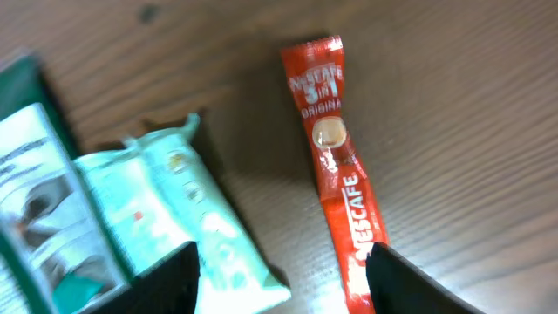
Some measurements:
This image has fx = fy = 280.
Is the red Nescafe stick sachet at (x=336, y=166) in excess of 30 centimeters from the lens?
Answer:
no
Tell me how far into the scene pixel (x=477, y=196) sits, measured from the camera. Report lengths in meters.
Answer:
about 0.156 meters
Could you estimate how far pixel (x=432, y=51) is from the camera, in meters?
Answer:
about 0.160 meters
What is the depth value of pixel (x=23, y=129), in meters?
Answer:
about 0.184 meters
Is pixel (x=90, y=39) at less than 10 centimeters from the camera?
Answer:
no
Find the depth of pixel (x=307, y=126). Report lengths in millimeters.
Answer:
about 155 millimeters
